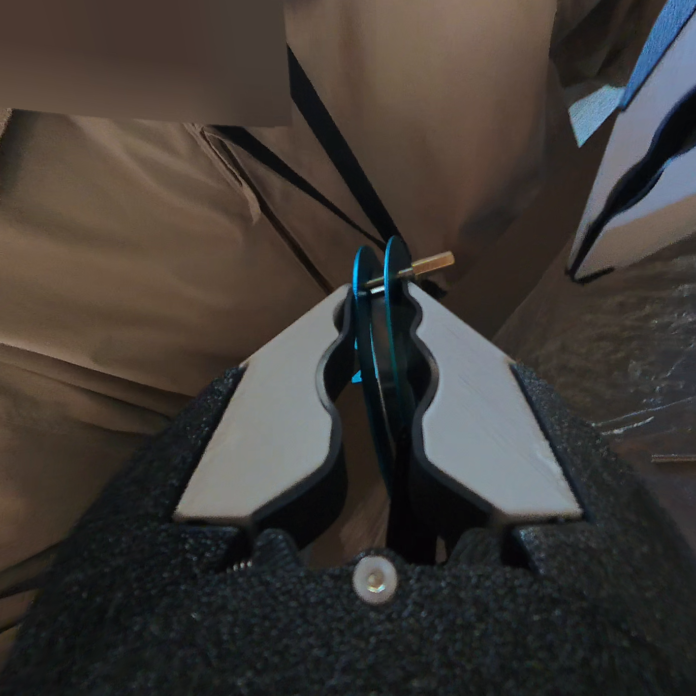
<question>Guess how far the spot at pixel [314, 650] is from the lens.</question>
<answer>Approximately 4.8 cm</answer>
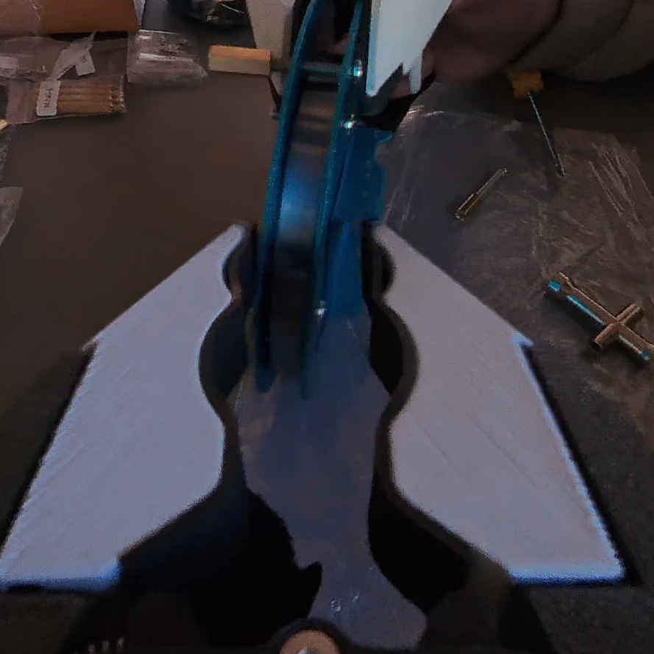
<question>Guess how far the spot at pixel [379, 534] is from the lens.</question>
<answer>Approximately 7.9 cm</answer>
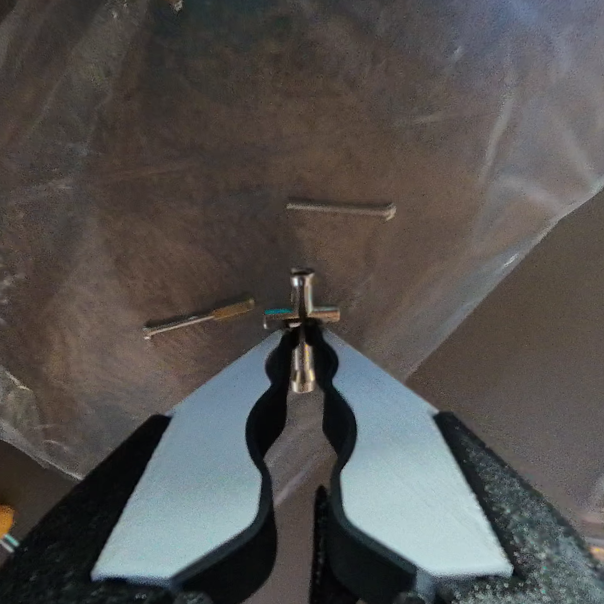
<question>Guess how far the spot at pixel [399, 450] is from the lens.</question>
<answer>Approximately 8.0 cm</answer>
